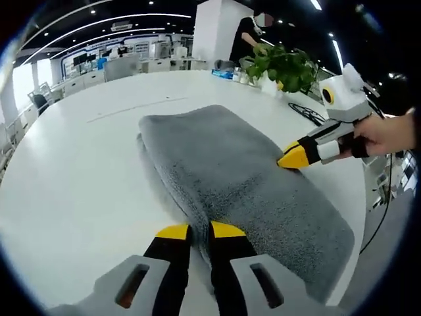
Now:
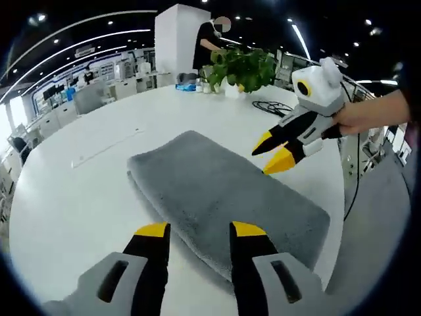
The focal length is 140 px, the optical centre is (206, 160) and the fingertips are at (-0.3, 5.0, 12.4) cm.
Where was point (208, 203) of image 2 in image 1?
[229, 187]
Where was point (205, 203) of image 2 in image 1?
[225, 185]
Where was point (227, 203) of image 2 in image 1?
[252, 193]
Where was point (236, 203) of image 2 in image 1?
[262, 195]
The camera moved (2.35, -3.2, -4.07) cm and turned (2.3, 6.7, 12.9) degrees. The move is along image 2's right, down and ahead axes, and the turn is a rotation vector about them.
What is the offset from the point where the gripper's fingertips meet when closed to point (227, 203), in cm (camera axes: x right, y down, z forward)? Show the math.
Match in image 1: (252, 193)
Lens distortion: too large to triangulate
Estimated depth ≈ 19.4 cm
Right of the camera ≈ 3.2 cm
Down from the camera ≈ 6.1 cm
From the fingertips = (right, down, depth) - fingertips = (3.2, 6.1, 19.4) - (-0.3, 5.0, 12.4) = (3.5, 1.1, 7.0) cm
Would the fingertips close on that exact spot? no
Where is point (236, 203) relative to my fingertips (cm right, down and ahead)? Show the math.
Match in image 1: (262, 195)
Lens distortion: too large to triangulate
Estimated depth ≈ 19.5 cm
Right of the camera ≈ 4.5 cm
Down from the camera ≈ 6.2 cm
From the fingertips = (right, down, depth) - fingertips = (4.5, 6.2, 19.5) - (-0.3, 5.0, 12.4) = (4.8, 1.2, 7.1) cm
Would the fingertips close on that exact spot? no
